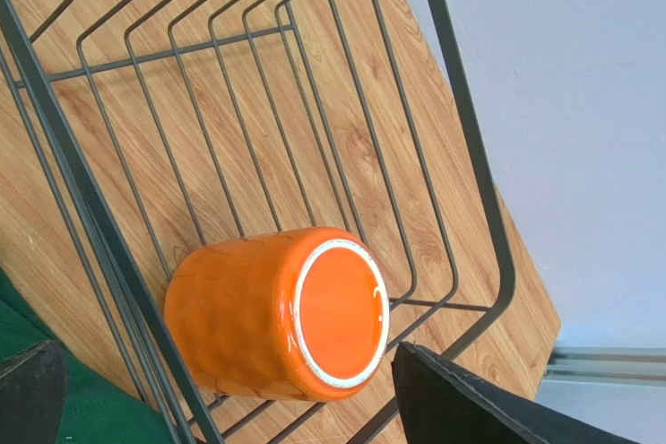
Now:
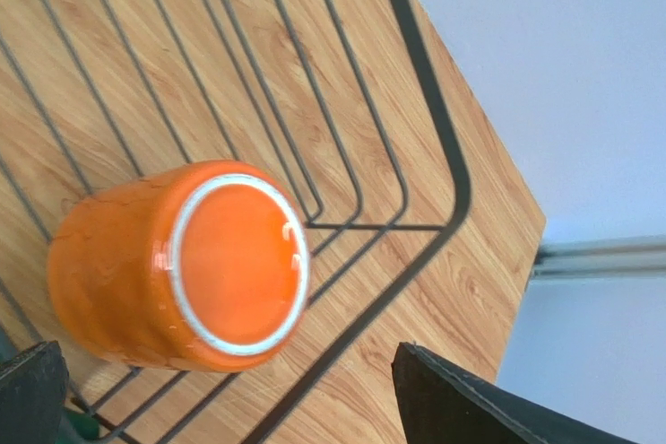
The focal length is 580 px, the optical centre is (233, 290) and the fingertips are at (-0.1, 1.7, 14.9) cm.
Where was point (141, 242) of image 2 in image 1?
[270, 282]
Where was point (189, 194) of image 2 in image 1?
[312, 249]
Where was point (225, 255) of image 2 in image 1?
[332, 303]
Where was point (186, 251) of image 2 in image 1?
[305, 295]
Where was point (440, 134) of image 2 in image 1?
[486, 230]
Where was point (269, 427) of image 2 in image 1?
out of view
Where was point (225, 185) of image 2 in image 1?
[337, 247]
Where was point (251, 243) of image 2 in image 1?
[351, 297]
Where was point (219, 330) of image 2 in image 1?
[321, 362]
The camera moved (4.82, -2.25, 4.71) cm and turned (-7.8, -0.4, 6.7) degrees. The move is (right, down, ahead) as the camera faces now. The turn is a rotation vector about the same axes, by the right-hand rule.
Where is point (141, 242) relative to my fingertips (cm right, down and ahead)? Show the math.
Match in image 1: (270, 282)
Lens distortion: small
Corrected for the turn = (270, 282) rotated by (7.8, 0.4, -6.7) degrees = (269, 198)
Shift in x = 269 - 141 = 128 px
Pixels from centre = 269 - 233 = 36 px
Depth = (focal length * move right - pixels from centre * move ahead) / shift = (580 * 4.82 - 36 * 4.71) / 128 = (2795.6 - 169.56) / 128 = 2626.04 / 128 = 20.5 cm
Right of the camera = (x - centre x) * depth / focal length = (141 - 233) * 20.5 / 580 = -3.3 cm
Down from the camera = (y - centre y) * depth / focal length = (242 - 290) * 20.5 / 580 = -1.7 cm
From the fingertips = (right, down, depth) - fingertips = (-3.3, -1.7, 20.5) - (-0.1, 1.7, 14.9) = (-3.2, -3.4, 5.6) cm
Between the fingers? no
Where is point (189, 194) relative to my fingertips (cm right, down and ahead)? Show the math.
Match in image 1: (312, 249)
Lens distortion: small
Corrected for the turn = (312, 249) rotated by (7.8, 0.4, -6.7) degrees = (308, 159)
Shift in x = 308 - 189 = 119 px
Pixels from centre = 308 - 233 = 75 px
Depth = (focal length * move right - pixels from centre * move ahead) / shift = (580 * 4.82 - 75 * 4.71) / 119 = (2795.6 - 353.25) / 119 = 2442.35 / 119 = 20.5 cm
Right of the camera = (x - centre x) * depth / focal length = (189 - 233) * 20.5 / 580 = -1.6 cm
Down from the camera = (y - centre y) * depth / focal length = (194 - 290) * 20.5 / 580 = -3.4 cm
From the fingertips = (right, down, depth) - fingertips = (-1.6, -3.4, 20.5) - (-0.1, 1.7, 14.9) = (-1.5, -5.1, 5.6) cm
Between the fingers? no
